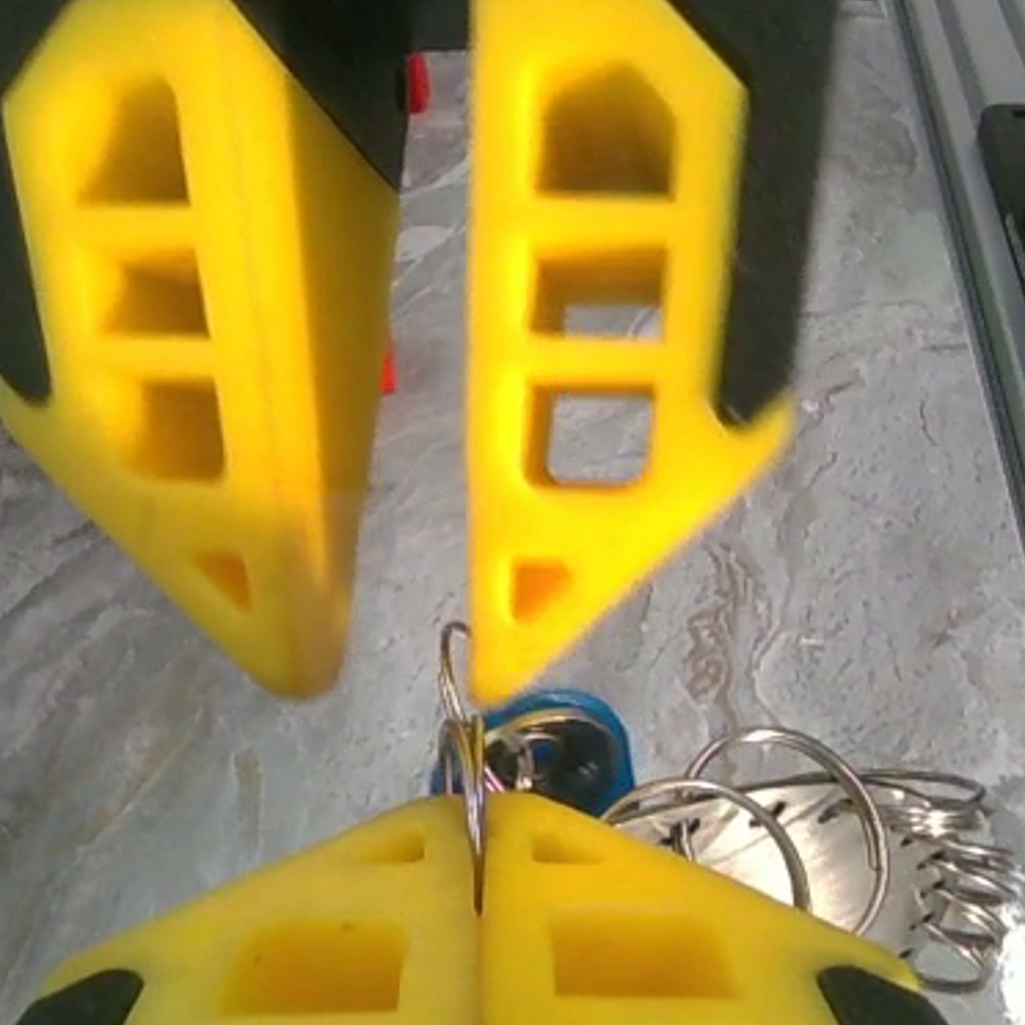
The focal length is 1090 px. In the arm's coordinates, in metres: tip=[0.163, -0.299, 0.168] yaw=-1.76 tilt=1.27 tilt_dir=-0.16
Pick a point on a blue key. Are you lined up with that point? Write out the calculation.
Blue key: pixel (560, 742)
Where the gripper would land if lowered vertically: below the image
Offset right in the image ≈ 0.006 m
Offset up in the image ≈ 0.091 m
Image right, in the arm's axes = (cos(yaw), sin(yaw)) = (cos(-1.76), sin(-1.76)) = (-0.188, -0.982)
Image up, in the arm's axes = (-sin(yaw), cos(yaw)) = (0.982, -0.188)
Move = offset right × image right + offset up × image up = 0.006 × (-0.188, -0.982) + 0.091 × (0.982, -0.188) = (0.088, -0.023) m
New position = tip + move = (0.163, -0.299) + (0.088, -0.023) = (0.251, -0.322) m
Length of the move = √(0.088² + (-0.023)²) = 0.091 m
Lined up (within 0.02 m)? 0.091 ≥ 0.02, so no
